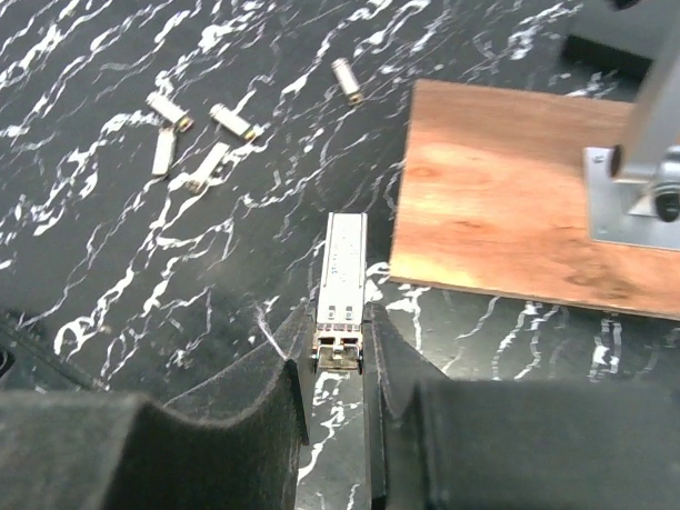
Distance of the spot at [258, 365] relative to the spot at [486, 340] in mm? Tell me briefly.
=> Straight line: 339 millimeters.
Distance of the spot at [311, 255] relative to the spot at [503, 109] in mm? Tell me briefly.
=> Straight line: 243 millimeters.
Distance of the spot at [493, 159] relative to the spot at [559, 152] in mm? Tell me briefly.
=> Straight line: 64 millimeters.
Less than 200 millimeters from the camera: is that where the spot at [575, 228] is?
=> Nope
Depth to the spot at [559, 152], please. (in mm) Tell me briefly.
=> Estimated at 452 millimeters.
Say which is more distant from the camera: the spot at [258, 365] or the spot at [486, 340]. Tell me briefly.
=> I'd go with the spot at [486, 340].
